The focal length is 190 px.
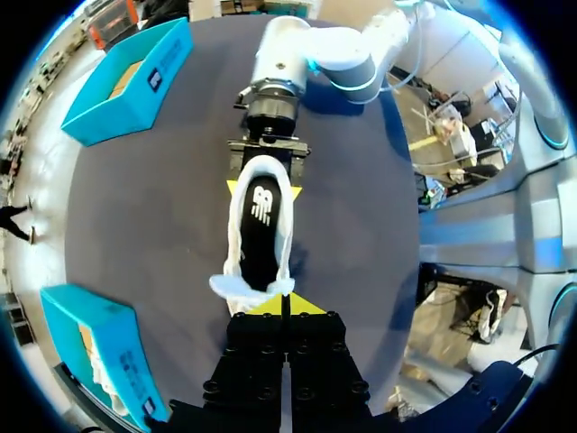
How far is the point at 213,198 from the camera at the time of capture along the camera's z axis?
1.080 feet

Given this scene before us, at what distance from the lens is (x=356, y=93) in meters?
0.291

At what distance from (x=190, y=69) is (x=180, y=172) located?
0.338 meters

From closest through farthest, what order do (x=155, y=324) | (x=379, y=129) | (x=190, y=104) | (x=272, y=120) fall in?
(x=272, y=120) < (x=155, y=324) < (x=190, y=104) < (x=379, y=129)

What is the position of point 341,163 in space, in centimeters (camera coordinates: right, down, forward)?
(11.1, -11.7, 36.7)

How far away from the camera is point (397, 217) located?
37.1 cm

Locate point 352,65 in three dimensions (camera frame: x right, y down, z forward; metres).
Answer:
(0.102, -0.245, 0.212)

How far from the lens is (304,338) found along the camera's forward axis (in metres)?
0.069

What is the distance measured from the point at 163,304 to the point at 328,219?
1.200 feet

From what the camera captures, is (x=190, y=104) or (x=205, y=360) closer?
(x=205, y=360)

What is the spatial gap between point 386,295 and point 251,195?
339mm

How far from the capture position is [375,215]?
36.4 cm

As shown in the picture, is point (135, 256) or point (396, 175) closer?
point (135, 256)

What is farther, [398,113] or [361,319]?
[398,113]

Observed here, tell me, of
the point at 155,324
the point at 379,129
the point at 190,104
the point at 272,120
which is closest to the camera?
the point at 272,120

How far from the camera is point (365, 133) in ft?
1.267

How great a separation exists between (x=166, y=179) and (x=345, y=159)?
37.0cm

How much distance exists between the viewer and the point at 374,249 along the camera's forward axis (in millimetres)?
355

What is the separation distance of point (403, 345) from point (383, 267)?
0.237 meters

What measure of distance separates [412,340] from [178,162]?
189.3cm

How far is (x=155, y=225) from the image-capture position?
1.012 feet

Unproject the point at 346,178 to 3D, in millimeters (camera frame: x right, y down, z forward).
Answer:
(120, -86, 365)

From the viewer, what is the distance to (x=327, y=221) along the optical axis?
0.349 m
